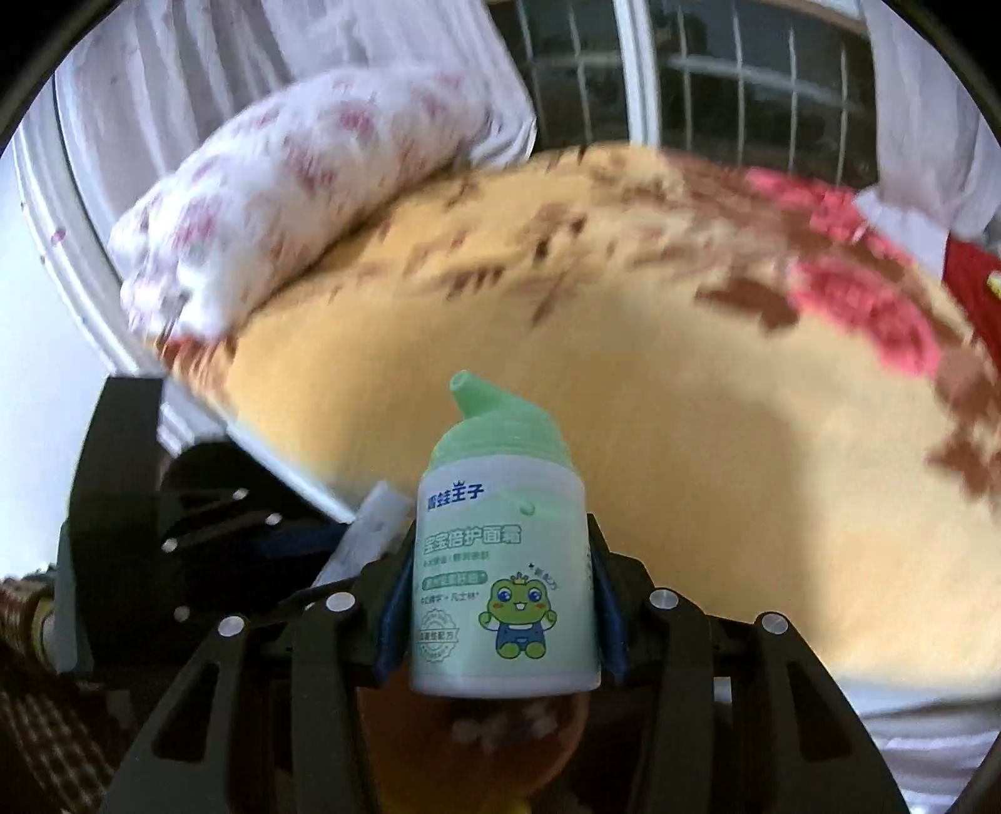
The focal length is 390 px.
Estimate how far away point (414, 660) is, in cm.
7.7
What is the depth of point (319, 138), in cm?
33.7
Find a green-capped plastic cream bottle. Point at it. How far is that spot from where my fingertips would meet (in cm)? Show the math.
Where the fingertips would meet: at (507, 540), depth ≈ 12.9 cm
Green-capped plastic cream bottle: at (503, 576), depth ≈ 7.7 cm
Ahead = object depth - fingertip depth = 7.7 - 12.9 = -5.2 cm
Right of the fingertips ≈ -0.1 cm
Down from the fingertips ≈ -0.7 cm
Total distance = √(ahead² + right² + down²) = √((-5.2)² + (-0.1)² + (-0.7)²) = 5.2 cm
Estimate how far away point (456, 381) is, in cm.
12.6
